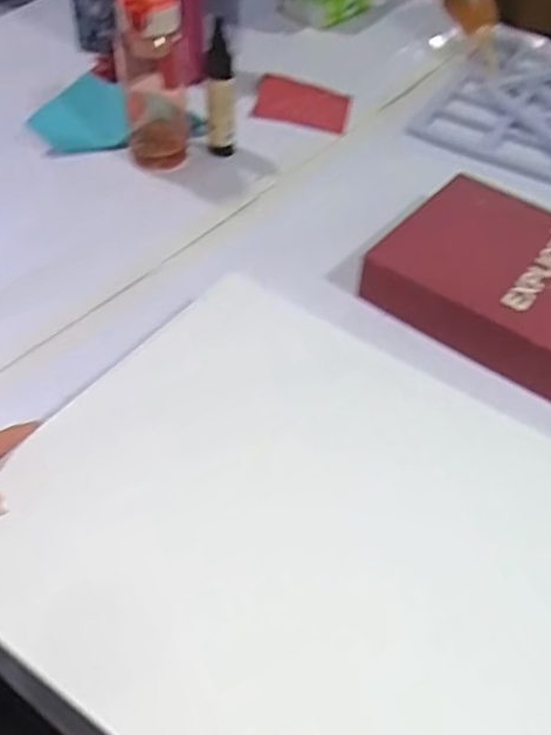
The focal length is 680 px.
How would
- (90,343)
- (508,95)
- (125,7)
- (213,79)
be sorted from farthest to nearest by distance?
(508,95), (213,79), (125,7), (90,343)

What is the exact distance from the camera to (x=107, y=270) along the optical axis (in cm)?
70.6

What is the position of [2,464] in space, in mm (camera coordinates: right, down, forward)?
(-188, 67, 478)

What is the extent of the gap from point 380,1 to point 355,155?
55.2 cm

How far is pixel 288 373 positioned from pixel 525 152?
0.60 m

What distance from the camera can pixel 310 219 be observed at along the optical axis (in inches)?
32.15

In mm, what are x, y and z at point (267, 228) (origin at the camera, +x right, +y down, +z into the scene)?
(-9, -164, 807)

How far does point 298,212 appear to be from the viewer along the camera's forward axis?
82.1cm

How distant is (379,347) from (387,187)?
1.068 ft

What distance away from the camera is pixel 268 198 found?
0.83 meters

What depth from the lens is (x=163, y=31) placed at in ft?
2.39

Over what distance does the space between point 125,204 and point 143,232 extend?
0.04 meters

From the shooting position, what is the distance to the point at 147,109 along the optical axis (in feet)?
2.84

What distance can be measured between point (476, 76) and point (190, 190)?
1.839 feet

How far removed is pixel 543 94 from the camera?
1064mm

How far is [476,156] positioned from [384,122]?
0.486ft

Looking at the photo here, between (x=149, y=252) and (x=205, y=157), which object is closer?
(x=149, y=252)

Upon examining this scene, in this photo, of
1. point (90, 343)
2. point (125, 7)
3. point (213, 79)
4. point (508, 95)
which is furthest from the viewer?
point (508, 95)

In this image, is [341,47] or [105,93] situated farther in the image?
[341,47]

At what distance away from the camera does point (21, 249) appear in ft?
2.25

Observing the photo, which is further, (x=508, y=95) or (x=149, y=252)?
(x=508, y=95)

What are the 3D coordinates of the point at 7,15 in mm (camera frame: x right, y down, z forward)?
(-447, -587, 1158)

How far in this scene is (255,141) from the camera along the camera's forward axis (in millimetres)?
899
